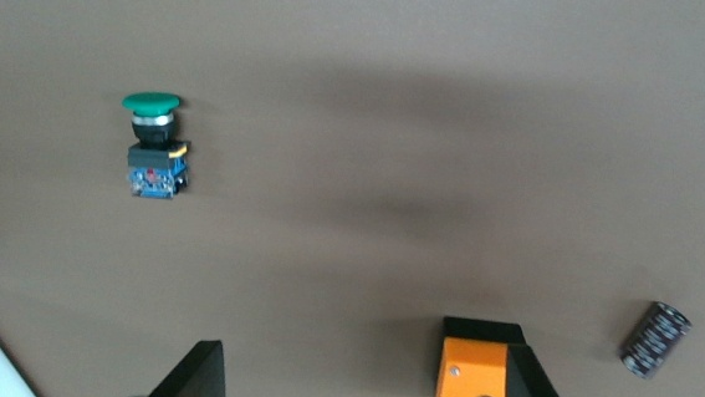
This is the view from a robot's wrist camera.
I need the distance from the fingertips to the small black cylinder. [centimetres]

approx. 34.1 cm

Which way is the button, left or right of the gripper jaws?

left

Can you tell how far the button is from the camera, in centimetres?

approx. 36.7 cm

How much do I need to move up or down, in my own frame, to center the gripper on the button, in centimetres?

up: 6.3 cm

